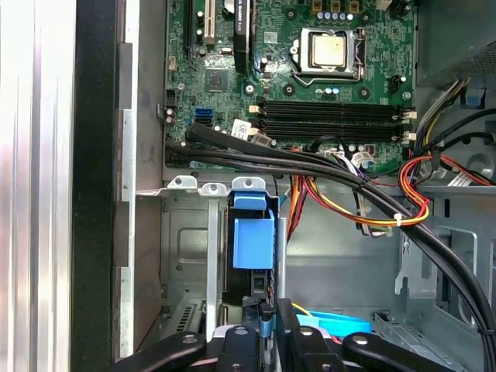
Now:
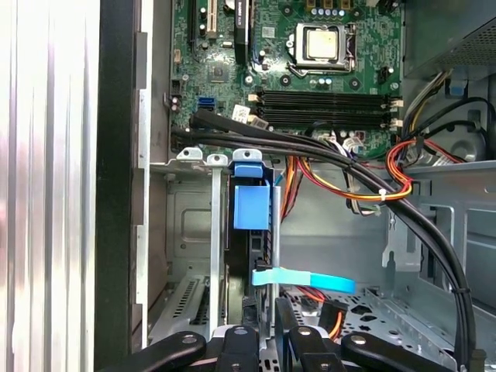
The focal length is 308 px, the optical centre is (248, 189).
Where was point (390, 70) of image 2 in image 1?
[403, 79]
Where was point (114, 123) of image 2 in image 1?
[93, 150]
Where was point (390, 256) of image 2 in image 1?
[403, 283]
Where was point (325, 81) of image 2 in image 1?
[331, 91]
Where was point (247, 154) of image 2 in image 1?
[249, 183]
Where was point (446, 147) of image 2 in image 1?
[462, 161]
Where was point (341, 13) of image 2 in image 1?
[349, 17]
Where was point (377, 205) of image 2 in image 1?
[390, 227]
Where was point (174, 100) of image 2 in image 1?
[169, 111]
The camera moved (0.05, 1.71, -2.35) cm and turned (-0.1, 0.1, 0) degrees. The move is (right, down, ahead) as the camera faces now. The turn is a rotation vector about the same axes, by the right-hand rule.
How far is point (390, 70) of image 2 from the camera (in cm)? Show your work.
Match in image 1: (403, 79)
Lens distortion: small
Corrected for the turn = (403, 79) rotated by (0.1, -0.1, 0) degrees = (402, 78)
Shift in x = 402 − 390 = 12 px
Pixels from centre = 402 − 248 = 154 px
Depth = (focal length × move right − pixels from centre × move ahead) ÷ shift = (308 × 0.05 − 154 × (-2.35)) ÷ 12 = (15.4 − (-361.9)) ÷ 12 = 377.3 ÷ 12 = 31.4 cm
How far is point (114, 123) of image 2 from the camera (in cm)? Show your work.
Match in image 1: (93, 150)
Lens distortion: small
Corrected for the turn = (93, 150) rotated by (0.1, -0.1, 0) degrees = (92, 149)
Shift in y = 149 − 123 = 26 px
Pixels from centre = 149 − 189 = -40 px
Depth = (focal length × move down − pixels from centre × move ahead) ÷ shift = (308 × 1.71 − (-40) × (-2.35)) ÷ 26 = (526.68 − 94) ÷ 26 = 432.68 ÷ 26 = 16.6 cm
